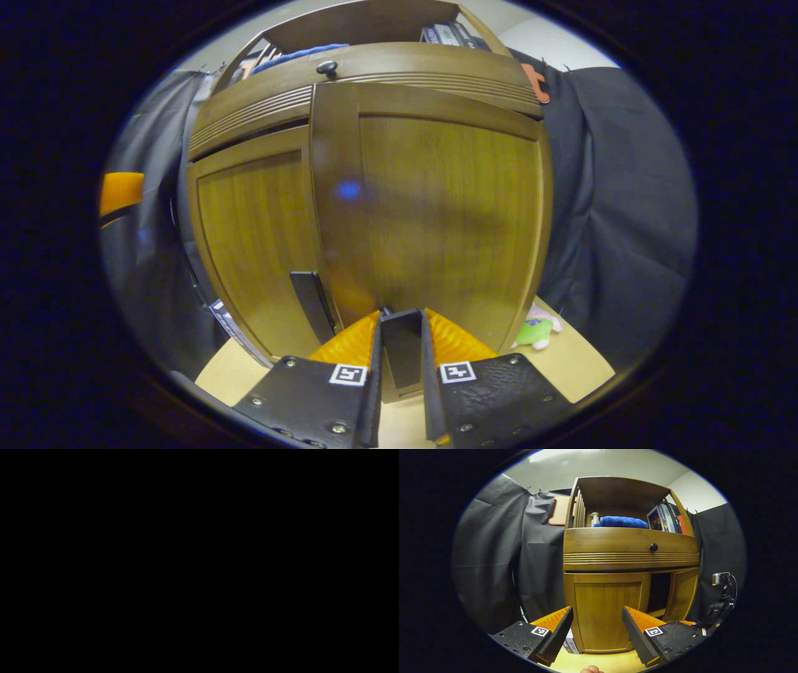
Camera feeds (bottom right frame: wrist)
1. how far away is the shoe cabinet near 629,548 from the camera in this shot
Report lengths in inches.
roughly 10.8 inches
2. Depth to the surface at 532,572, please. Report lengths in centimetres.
roughly 51.1 centimetres
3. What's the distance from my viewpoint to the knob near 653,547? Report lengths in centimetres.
roughly 26.5 centimetres
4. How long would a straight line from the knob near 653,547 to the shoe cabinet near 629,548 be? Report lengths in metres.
roughly 0.077 metres
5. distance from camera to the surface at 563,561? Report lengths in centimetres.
roughly 27.6 centimetres
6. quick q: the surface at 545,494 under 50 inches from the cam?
yes
